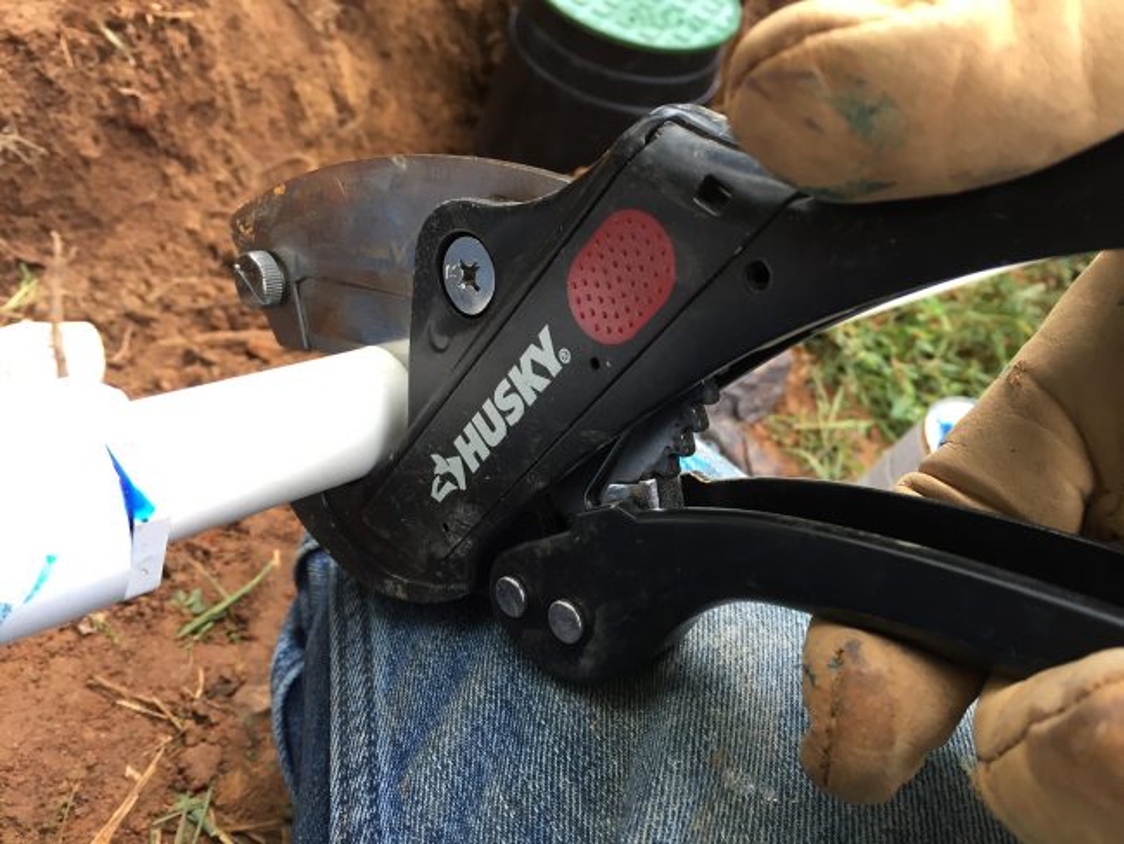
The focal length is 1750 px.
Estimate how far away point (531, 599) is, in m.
0.357
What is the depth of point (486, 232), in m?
0.345
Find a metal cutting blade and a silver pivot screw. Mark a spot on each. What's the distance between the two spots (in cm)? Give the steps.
Metal cutting blade: at (364, 239), depth ≈ 38.3 cm
Silver pivot screw: at (469, 275), depth ≈ 35.1 cm
Difference across the image ≈ 2.7 cm
Depth difference = 38.3 - 35.1 = 3.2 cm
Distance = sqrt(difference across the image^2 + depth difference^2) = sqrt(2.7^2 + 3.2^2) = 4.2 cm
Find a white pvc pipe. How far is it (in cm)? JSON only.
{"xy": [261, 436], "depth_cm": 34.4}
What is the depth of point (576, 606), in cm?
34.9
